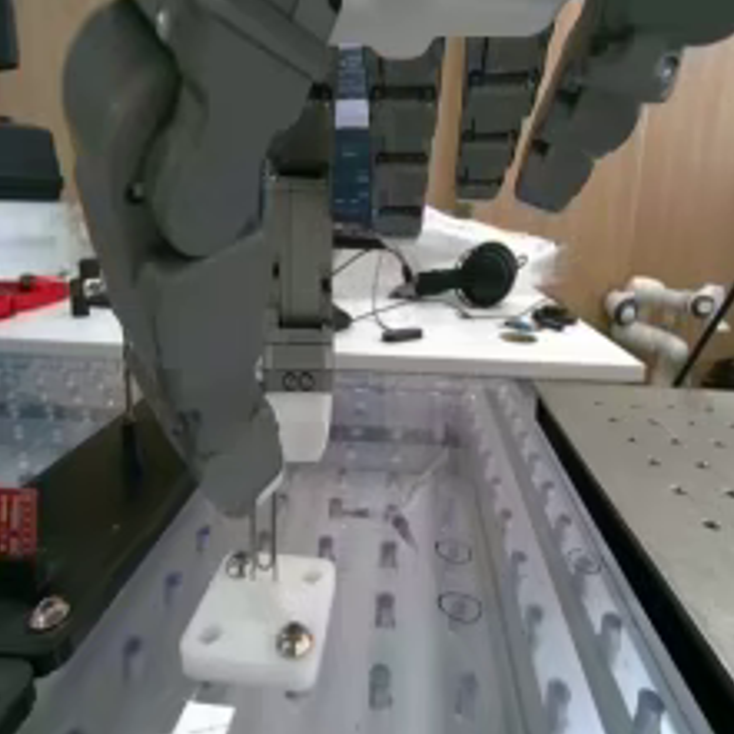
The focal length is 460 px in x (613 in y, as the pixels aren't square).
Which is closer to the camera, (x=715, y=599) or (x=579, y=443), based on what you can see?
(x=715, y=599)

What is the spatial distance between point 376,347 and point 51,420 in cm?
45.0

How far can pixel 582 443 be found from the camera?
263 millimetres

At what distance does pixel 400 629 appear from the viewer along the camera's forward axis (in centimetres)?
14.5

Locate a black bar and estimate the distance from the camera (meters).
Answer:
(104,513), 0.182 meters

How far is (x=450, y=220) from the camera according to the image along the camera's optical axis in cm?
101.1

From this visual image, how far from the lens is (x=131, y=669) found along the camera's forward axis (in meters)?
0.13

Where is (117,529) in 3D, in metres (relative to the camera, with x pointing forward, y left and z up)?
(0.173, 0.095, -0.047)

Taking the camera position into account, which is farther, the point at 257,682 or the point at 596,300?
the point at 596,300

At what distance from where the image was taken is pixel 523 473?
22.9cm

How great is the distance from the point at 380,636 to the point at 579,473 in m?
0.15

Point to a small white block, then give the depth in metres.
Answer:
(264, 612), 0.139 metres

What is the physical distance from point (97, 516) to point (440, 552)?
135 millimetres

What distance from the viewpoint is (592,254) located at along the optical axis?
7.947ft

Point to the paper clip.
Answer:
(274, 533)

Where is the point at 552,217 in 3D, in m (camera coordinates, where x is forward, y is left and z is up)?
(2.381, -0.982, 0.595)

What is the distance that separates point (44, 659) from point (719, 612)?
0.21 meters

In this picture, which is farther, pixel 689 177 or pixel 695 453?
pixel 689 177

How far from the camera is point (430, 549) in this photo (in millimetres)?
179

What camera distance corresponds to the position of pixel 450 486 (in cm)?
22.0
